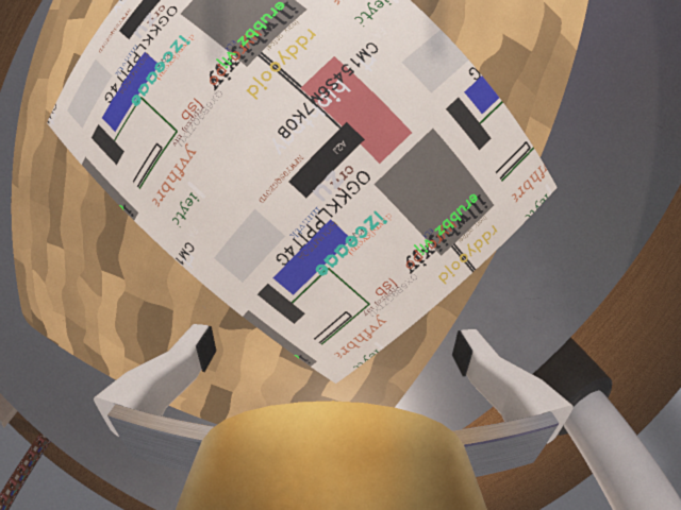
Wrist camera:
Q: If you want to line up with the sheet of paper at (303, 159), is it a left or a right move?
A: Should be left.
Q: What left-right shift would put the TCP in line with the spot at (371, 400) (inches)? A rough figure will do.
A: About 1 inch to the right.
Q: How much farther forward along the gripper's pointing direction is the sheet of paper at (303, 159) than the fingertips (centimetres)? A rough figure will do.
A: Approx. 6 centimetres.
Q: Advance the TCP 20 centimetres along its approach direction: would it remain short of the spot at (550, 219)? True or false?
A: False
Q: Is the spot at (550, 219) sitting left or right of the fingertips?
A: Right, I think.
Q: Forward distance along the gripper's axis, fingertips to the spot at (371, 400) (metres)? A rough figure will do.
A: Approximately 0.07 metres.
